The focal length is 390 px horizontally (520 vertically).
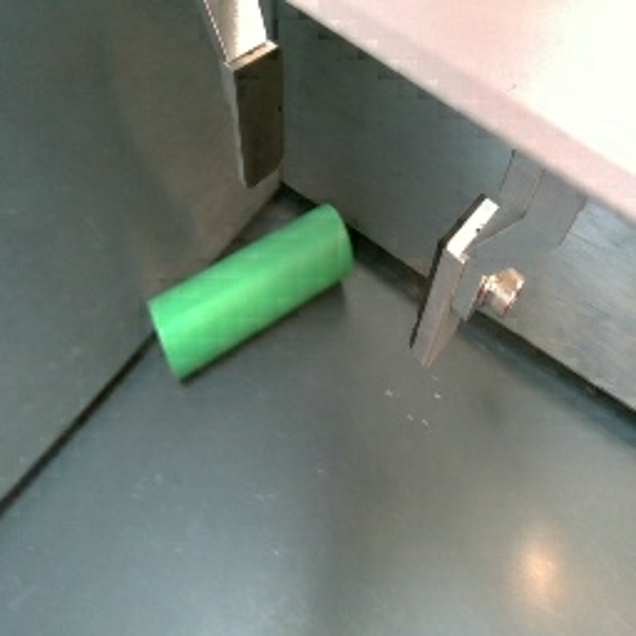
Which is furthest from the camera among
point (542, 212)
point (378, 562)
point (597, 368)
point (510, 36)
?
point (597, 368)

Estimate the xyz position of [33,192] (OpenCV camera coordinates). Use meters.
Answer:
(-0.121, -0.042, 0.169)

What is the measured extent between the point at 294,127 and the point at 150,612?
0.674 ft

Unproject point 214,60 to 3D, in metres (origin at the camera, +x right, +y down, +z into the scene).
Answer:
(-0.054, -0.111, 0.220)

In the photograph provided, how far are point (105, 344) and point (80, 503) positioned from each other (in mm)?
54

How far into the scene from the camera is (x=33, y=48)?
0.169 m

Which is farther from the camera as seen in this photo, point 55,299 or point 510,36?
point 55,299

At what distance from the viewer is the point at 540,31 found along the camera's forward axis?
6.2 centimetres

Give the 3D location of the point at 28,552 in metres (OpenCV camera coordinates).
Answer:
(-0.117, 0.072, 0.160)

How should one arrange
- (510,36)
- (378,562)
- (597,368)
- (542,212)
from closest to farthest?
(510,36) → (542,212) → (378,562) → (597,368)

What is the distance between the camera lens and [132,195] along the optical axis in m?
0.194

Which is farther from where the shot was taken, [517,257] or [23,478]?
[23,478]

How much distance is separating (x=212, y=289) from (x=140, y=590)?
0.327 ft

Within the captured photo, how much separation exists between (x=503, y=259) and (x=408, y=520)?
10.2 cm

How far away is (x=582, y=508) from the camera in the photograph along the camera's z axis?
0.169 meters

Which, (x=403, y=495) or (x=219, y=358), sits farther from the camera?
(x=219, y=358)

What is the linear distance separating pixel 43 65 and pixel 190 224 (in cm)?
8.1

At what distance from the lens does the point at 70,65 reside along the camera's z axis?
0.581ft

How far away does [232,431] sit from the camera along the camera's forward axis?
18.5cm

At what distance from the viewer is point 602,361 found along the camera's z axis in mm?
182

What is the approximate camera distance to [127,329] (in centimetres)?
19.3

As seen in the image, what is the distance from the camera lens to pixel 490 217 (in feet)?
0.347

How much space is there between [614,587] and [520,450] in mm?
49
